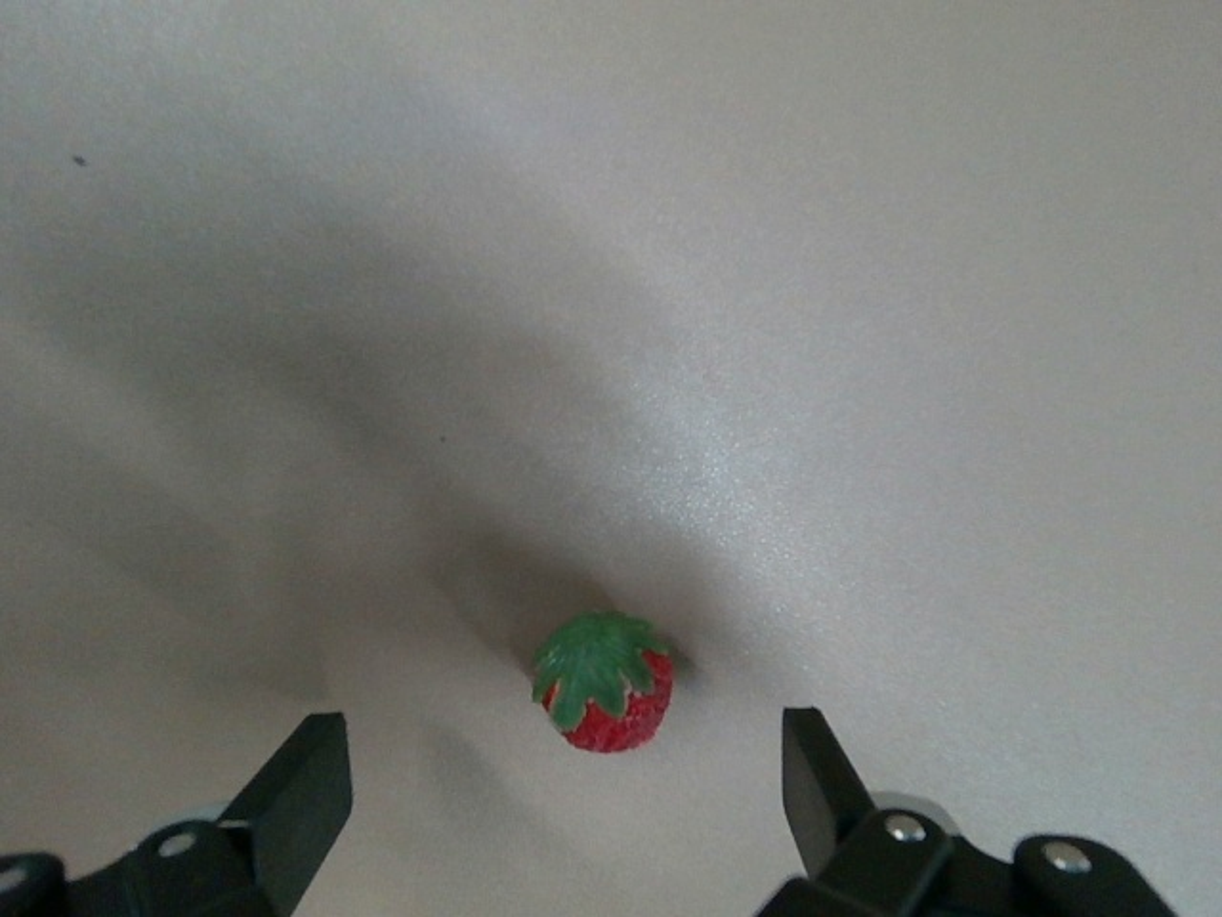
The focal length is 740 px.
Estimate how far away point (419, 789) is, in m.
0.176
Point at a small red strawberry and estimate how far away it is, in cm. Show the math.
Position in the image: (604, 667)
Endpoints: (602, 612), (602, 751)
Span in the image = 751 - 612 = 139 px
Actual span ≈ 3.0 cm
Distance = focal length * actual span / span in the image = 740 * 3.0 / 139 = 16.0 cm
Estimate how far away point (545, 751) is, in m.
0.178
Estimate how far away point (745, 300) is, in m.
0.172
